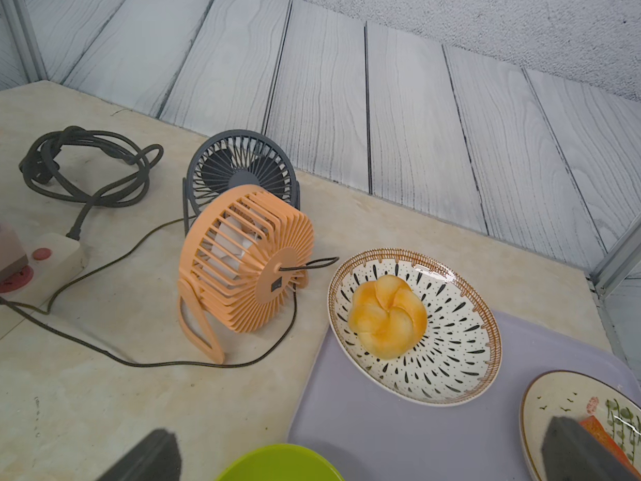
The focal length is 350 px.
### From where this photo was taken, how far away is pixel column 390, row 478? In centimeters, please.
Seen from the camera, pixel column 390, row 478 lies at a depth of 29.2 cm.

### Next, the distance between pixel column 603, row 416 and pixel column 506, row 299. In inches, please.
The actual distance between pixel column 603, row 416 and pixel column 506, row 299 is close to 6.2 in.

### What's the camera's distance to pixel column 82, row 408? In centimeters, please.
Pixel column 82, row 408 is at a depth of 30.4 cm.

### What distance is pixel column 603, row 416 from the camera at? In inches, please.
The camera is separated from pixel column 603, row 416 by 13.4 in.

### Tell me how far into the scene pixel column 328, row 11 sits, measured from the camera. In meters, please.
The camera is separated from pixel column 328, row 11 by 0.549 m.

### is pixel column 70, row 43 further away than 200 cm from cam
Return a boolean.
False

